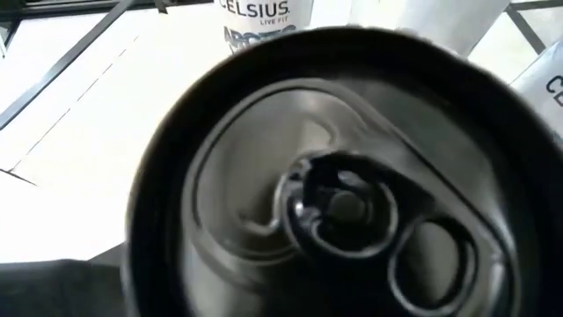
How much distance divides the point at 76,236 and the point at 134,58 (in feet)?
0.53

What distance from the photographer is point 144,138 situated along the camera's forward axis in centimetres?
22.4

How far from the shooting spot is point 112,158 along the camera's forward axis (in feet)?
0.71

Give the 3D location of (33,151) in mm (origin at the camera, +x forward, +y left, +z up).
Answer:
(220, 192, 4)

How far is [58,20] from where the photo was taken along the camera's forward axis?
510mm

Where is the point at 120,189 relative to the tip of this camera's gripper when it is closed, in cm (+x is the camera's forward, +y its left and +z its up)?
(9.6, 12.7, -0.6)

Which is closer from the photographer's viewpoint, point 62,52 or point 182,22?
point 182,22

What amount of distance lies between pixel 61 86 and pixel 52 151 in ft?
0.17

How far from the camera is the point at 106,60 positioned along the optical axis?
250 millimetres

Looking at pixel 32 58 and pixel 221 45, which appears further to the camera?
pixel 32 58

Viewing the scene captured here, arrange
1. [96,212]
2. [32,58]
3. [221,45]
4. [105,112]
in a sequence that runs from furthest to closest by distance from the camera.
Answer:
[32,58] > [221,45] > [105,112] > [96,212]

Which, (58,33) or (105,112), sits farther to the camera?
(58,33)

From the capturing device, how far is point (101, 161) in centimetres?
21.5

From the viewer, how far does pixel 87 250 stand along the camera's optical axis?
0.19 meters

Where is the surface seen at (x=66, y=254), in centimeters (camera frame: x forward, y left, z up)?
(18.5, 14.0, -6.4)

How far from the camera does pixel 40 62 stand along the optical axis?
18.41 inches

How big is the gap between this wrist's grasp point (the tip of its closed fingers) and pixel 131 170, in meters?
0.16

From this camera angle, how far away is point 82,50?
0.22 meters

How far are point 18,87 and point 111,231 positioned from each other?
1.383 feet

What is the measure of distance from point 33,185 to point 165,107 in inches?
4.31

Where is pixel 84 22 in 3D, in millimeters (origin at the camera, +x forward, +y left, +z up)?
(509, 355, 241)

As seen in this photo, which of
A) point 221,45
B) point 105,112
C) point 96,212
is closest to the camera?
point 96,212

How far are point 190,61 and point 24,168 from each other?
154 mm

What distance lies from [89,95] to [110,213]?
113mm

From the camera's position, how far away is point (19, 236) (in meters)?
0.19
